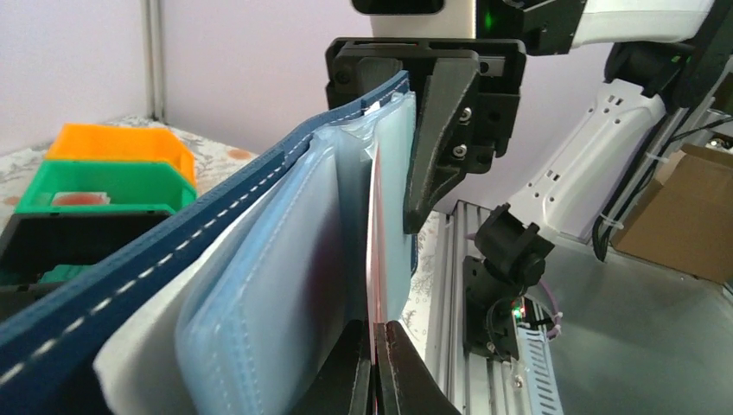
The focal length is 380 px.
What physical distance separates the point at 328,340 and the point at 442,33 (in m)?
0.160

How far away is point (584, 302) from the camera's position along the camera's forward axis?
617 mm

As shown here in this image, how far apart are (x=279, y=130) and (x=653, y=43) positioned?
666 millimetres

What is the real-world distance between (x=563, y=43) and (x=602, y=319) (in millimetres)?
488

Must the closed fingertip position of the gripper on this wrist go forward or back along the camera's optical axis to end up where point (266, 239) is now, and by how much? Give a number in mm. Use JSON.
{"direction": "back", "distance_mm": 28}

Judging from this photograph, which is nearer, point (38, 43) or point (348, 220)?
point (348, 220)

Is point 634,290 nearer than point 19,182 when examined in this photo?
No

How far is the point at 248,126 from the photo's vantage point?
2.769 feet

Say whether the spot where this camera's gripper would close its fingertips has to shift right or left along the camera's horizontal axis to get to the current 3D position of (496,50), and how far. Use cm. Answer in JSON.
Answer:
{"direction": "right", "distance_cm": 6.2}

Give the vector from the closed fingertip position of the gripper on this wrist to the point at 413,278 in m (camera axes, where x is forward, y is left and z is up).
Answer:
(0.474, -0.067, -0.075)

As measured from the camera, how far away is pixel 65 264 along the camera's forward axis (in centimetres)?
41.9

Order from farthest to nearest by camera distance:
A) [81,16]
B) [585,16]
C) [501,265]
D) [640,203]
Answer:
[640,203] → [81,16] → [501,265] → [585,16]

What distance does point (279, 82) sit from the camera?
30.89 inches

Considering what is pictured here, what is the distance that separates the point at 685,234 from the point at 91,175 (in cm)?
103.5

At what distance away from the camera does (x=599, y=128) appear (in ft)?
1.390

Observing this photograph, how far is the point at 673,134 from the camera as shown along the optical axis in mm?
650

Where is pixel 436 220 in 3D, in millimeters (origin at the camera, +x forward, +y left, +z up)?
(736, -134, -27)

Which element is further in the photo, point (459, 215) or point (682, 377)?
point (459, 215)

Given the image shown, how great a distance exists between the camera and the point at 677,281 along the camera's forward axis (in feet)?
2.453

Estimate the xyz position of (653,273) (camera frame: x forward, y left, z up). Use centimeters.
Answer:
(75.3, -58.0, -13.7)

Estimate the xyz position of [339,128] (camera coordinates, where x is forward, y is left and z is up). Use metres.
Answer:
(0.097, 0.007, 0.020)

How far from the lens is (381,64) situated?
17.6 cm

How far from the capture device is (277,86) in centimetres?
79.0

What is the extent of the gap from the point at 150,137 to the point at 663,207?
94.9cm

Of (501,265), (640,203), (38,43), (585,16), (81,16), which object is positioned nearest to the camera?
(585,16)

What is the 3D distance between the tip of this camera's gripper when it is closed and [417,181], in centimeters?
7.1

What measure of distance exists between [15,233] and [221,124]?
538 mm
